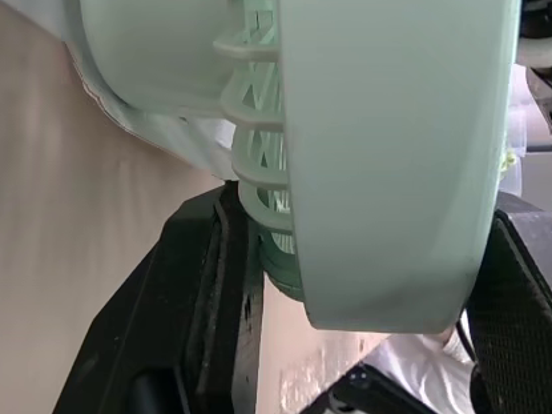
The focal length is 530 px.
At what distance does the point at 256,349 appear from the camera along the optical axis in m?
0.071

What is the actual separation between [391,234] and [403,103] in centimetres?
1.6

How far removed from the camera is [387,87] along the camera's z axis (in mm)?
54

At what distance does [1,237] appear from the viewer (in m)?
0.106

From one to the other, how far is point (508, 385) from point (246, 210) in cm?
4.1

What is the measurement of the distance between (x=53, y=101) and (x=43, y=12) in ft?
0.061

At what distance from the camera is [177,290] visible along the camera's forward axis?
6.4 centimetres

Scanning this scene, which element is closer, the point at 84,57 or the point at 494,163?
the point at 494,163

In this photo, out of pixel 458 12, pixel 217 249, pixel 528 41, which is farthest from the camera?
pixel 528 41

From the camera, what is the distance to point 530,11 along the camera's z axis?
0.206m

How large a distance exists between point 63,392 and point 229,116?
37 millimetres

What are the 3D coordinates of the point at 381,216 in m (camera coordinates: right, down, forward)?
(0.012, 0.001, 0.061)

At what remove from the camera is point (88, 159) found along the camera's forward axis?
0.413 ft

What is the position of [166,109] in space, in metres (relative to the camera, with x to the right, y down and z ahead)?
(-0.026, -0.024, 0.128)

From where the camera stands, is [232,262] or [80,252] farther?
[80,252]

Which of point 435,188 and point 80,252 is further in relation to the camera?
point 80,252

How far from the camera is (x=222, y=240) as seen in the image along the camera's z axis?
0.072 m

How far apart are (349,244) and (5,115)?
7.7cm

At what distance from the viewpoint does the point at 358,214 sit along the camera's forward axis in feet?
0.200

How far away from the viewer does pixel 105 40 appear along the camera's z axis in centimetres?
11.7

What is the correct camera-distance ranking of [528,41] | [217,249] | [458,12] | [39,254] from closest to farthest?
[458,12]
[217,249]
[39,254]
[528,41]

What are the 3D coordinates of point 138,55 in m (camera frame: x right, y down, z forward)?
(-0.030, -0.034, 0.116)

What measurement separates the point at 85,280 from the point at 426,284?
0.088 meters
